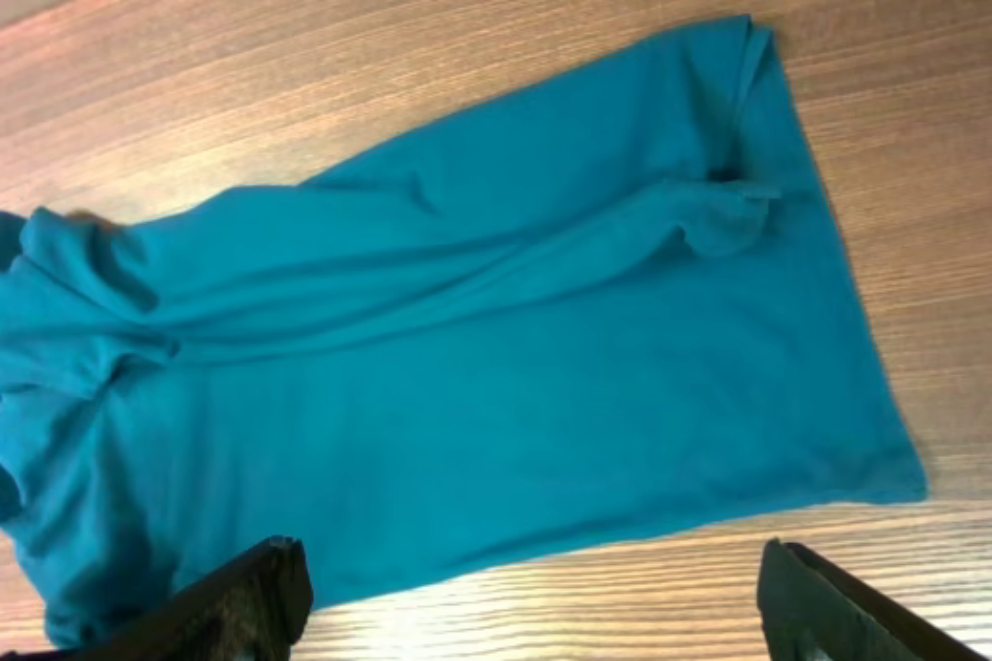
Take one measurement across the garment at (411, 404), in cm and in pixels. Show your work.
True span ≈ 30.5 cm
Endpoints: (348, 162), (456, 574)
Span in pixels = √((456 - 348)² + (574 - 162)²) = 426 px
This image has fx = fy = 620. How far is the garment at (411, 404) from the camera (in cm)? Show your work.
Depth = focal length × true span / span in pixels = 620 × 30.5 / 426 = 44.4 cm
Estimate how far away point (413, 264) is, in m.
0.43
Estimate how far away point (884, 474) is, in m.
0.36
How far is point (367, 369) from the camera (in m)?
0.45
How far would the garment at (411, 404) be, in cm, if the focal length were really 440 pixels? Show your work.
Depth = focal length × true span / span in pixels = 440 × 30.5 / 426 = 31.5 cm
